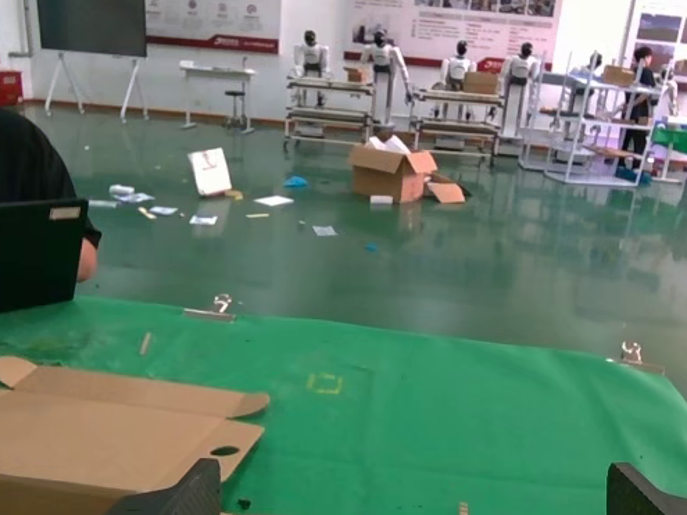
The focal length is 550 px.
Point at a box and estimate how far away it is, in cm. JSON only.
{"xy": [380, 172], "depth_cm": 429.0}
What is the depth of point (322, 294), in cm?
270.4
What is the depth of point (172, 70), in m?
6.31
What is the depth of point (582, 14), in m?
5.58
